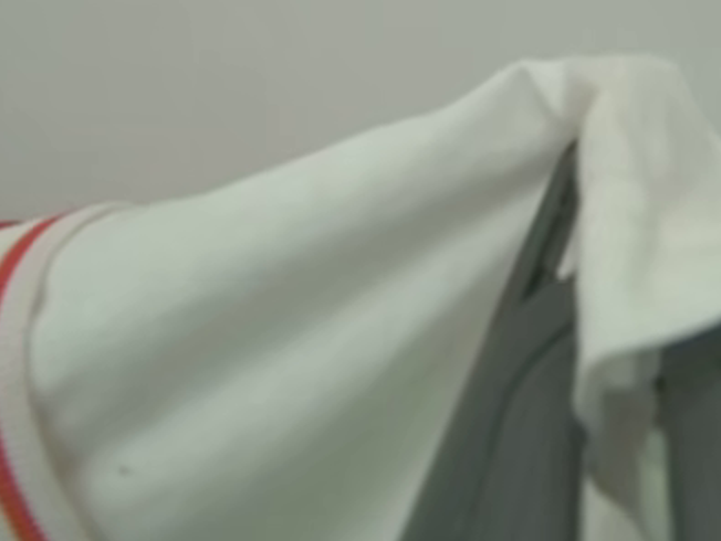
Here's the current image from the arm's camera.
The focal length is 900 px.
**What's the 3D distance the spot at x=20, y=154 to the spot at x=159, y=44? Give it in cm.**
7.5 centimetres.

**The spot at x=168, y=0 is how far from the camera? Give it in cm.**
36.1 centimetres.

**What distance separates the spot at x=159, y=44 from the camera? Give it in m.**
0.368 metres.

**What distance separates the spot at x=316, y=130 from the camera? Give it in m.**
0.365 metres.

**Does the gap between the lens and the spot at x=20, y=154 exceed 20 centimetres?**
Yes.

